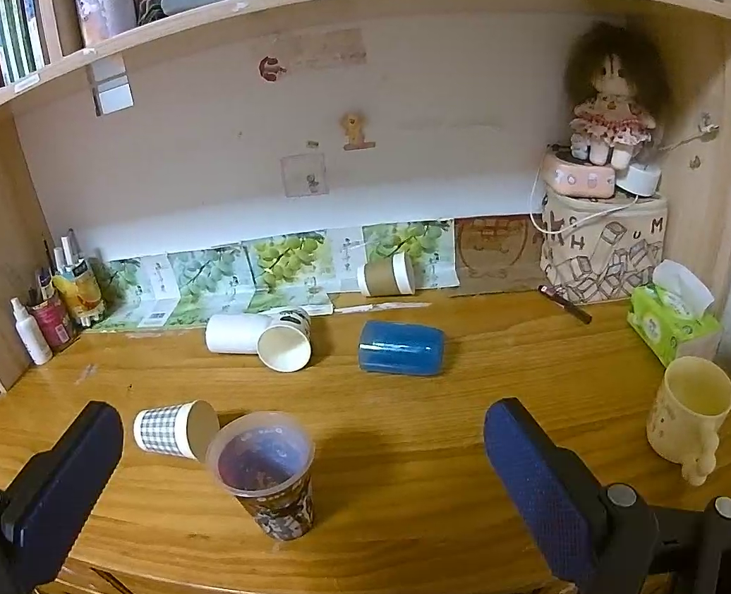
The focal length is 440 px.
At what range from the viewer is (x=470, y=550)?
0.340 metres

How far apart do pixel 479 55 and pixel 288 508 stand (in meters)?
0.643

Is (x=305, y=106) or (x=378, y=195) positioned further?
(x=378, y=195)

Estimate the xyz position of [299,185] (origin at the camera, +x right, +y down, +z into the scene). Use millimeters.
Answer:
(-105, -181, 688)

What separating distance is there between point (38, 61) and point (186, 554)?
25.22 inches

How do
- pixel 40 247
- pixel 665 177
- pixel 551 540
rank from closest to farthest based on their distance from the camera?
1. pixel 551 540
2. pixel 665 177
3. pixel 40 247

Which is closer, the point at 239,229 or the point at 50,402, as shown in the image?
the point at 50,402

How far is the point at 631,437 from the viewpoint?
0.410m

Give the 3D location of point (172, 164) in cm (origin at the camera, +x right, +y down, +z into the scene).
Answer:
(-32.2, -22.5, 66.1)

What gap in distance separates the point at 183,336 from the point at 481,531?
54.7cm

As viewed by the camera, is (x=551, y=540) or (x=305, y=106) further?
(x=305, y=106)

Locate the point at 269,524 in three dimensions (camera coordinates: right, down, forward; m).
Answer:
(-0.078, 0.201, 0.339)

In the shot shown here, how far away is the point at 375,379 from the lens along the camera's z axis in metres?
0.555

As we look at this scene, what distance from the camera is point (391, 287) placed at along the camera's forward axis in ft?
2.271

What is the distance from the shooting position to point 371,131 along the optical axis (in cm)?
64.4

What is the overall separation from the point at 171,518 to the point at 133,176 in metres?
0.573

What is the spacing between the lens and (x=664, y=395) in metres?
0.363

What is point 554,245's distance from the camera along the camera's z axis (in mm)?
643

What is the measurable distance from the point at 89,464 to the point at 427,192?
667 mm

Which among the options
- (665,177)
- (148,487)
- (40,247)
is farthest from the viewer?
(40,247)

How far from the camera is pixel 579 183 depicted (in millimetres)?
570

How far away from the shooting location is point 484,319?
64.1 cm

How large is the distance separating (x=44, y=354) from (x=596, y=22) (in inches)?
44.27
